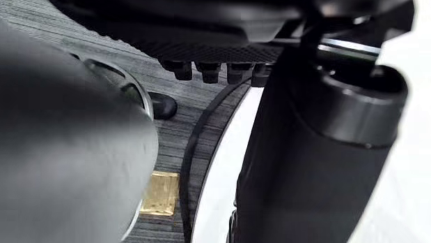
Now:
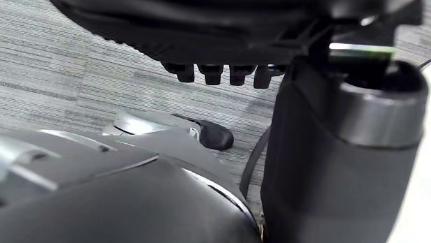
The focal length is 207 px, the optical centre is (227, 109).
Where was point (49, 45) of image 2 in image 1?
out of view
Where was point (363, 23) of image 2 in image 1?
moved
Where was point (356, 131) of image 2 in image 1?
moved
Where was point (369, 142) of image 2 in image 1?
moved
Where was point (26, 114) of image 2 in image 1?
out of view
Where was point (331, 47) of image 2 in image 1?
moved
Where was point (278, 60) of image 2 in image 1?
on the gripper
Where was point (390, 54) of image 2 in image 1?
moved
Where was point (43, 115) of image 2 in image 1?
out of view
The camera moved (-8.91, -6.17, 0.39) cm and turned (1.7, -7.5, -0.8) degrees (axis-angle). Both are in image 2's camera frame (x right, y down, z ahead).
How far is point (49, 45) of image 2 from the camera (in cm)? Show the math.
In image 1: out of view, so can't triangulate
Depth: about 57.9 cm
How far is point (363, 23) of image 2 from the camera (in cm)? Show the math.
In image 1: it moved, so can't triangulate
Depth: about 5.2 cm
